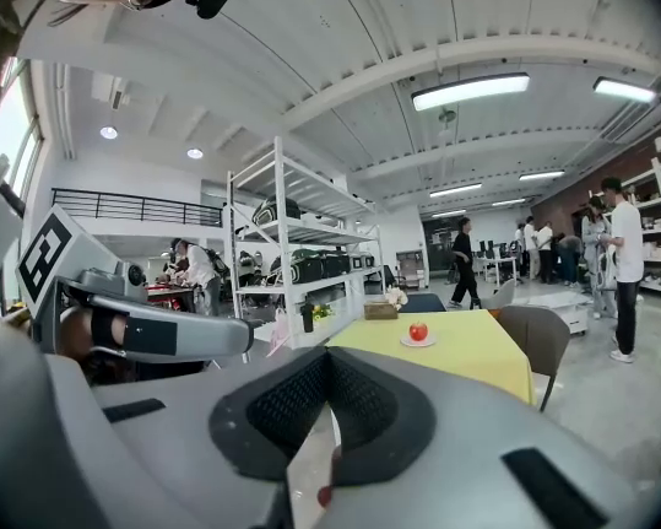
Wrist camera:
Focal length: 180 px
How far back from the lens is pixel [161, 192] in centimeters? Number only.
=> 436
How far back from the lens is the apple at [417, 333] in centimeters? Number only.
=> 73
How far back from the lens is pixel [266, 102] in centimeters? Number only.
=> 155
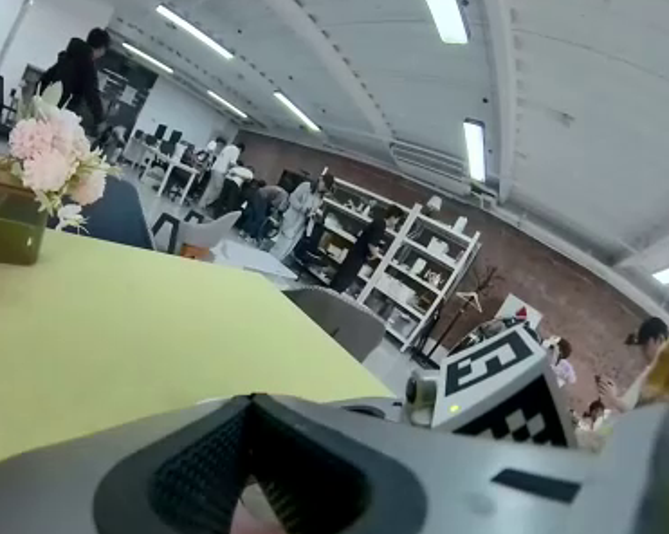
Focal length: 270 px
How far back from the lens is pixel [291, 65] in centimeters? Number only.
=> 351
How far back from the lens is pixel [284, 280] in centimeters? Number only.
=> 245
How far back from the lens is pixel [449, 345] in centimeters? Number only.
=> 414
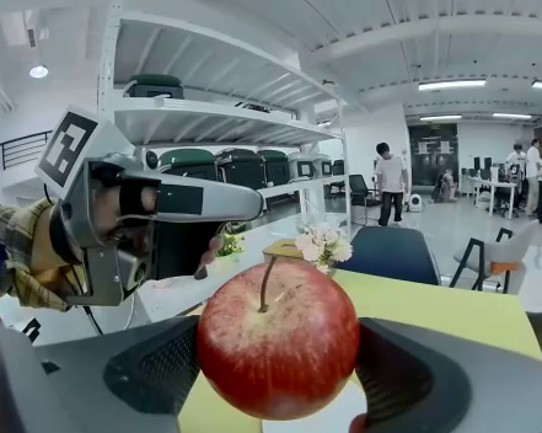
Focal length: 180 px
How far back from the lens is pixel [441, 207] in centimeters? Number only.
=> 373
How far back from the lens is pixel [361, 67] in centimeters? Number only.
=> 262
How far back from the lens is pixel [422, 149] in centimeters? Number only.
=> 477
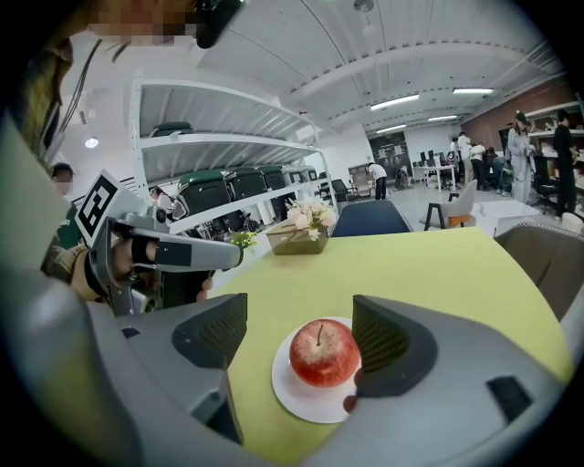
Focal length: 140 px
How far back from the lens is the red apple at [324, 353] in centimeters? Number only.
=> 11
How far back from the lens is pixel [265, 121] in centimeters? Number only.
=> 133
How far back from the lens is pixel [292, 221] in centimeters? Number only.
=> 40
